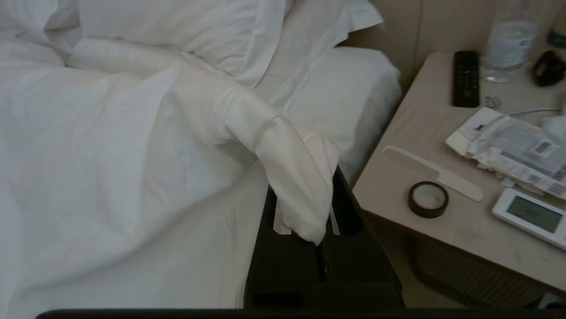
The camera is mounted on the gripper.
| sensor-to-pixel column 431, row 73 distance | 619 millimeters |
| pixel column 396, row 92 depth | 629 millimeters |
| pixel column 443, row 193 distance from lens | 439 millimeters |
| pixel column 380, row 16 depth (from camera) | 648 millimeters |
